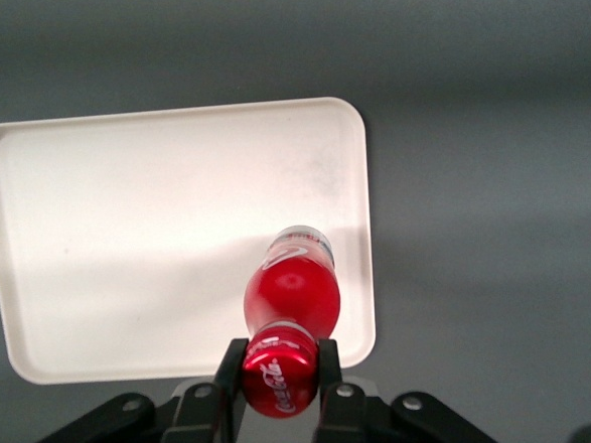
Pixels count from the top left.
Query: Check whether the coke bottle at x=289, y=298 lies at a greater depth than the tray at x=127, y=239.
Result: no
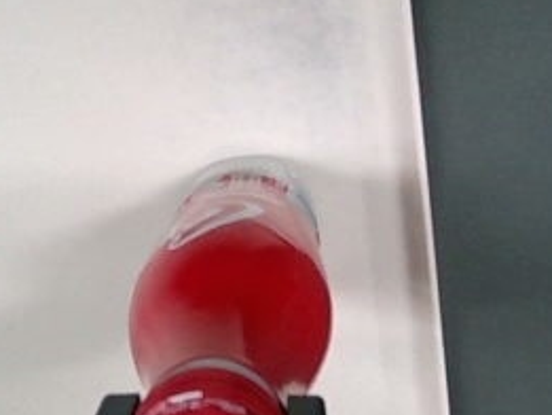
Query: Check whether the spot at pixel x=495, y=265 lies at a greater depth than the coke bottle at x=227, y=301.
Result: yes
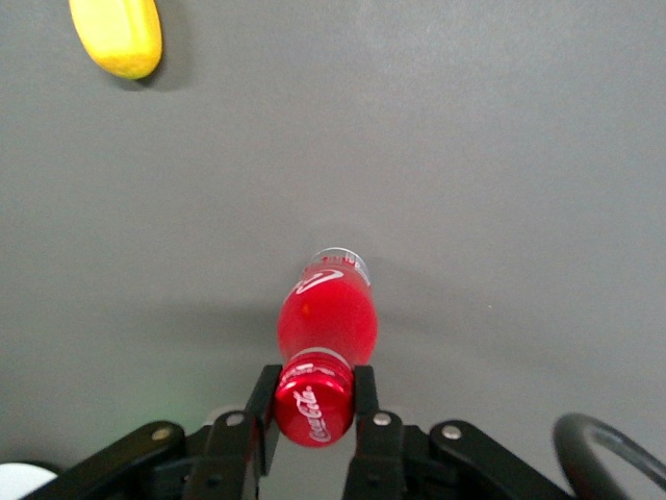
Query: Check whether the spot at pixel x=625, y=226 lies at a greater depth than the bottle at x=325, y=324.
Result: yes
